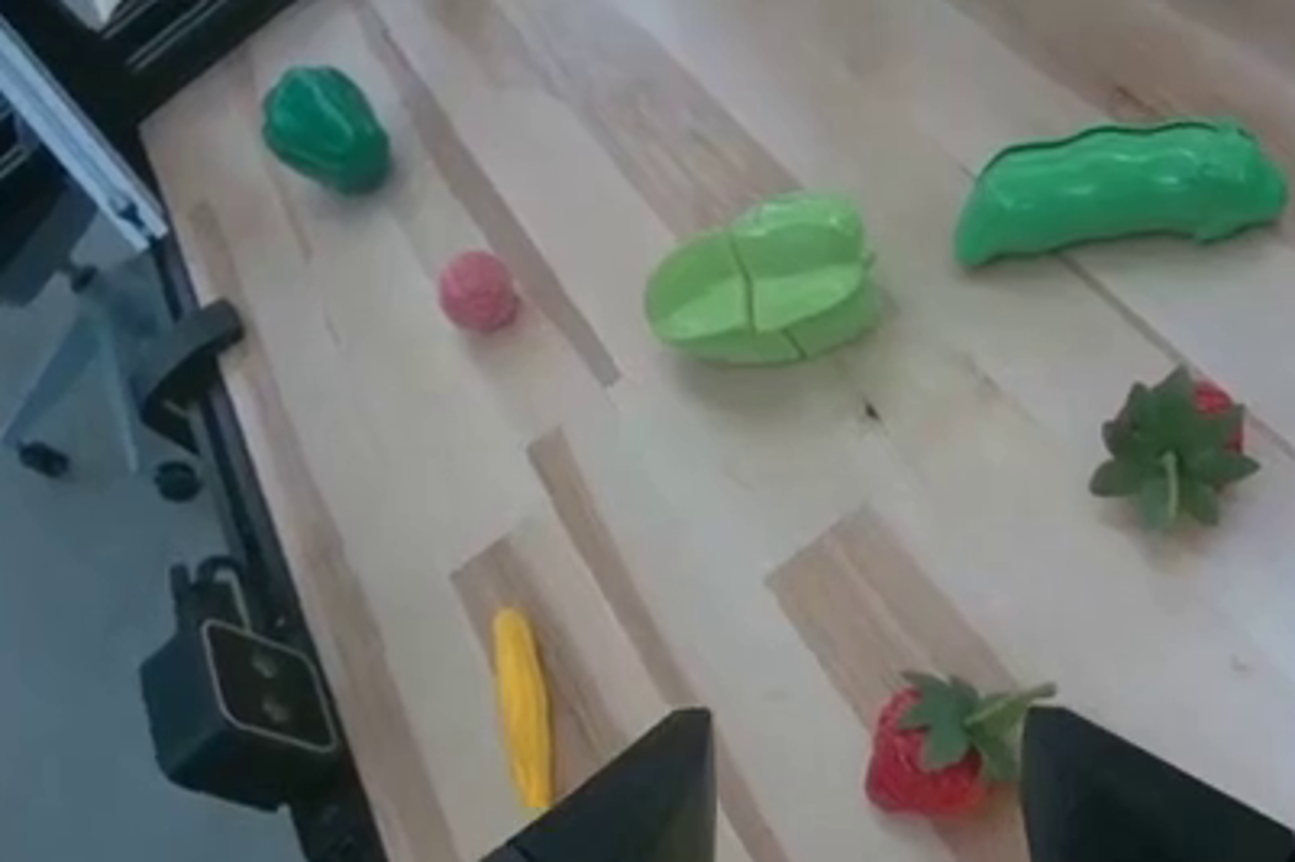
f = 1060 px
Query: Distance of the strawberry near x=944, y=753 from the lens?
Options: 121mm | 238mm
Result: 238mm
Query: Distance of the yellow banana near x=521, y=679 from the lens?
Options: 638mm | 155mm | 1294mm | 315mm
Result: 315mm
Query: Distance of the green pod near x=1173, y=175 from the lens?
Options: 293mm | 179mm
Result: 293mm
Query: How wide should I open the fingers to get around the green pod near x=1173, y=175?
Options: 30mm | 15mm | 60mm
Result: 30mm
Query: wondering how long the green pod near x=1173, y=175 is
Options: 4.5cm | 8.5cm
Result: 8.5cm
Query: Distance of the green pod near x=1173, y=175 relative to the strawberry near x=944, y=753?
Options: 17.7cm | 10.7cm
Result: 17.7cm
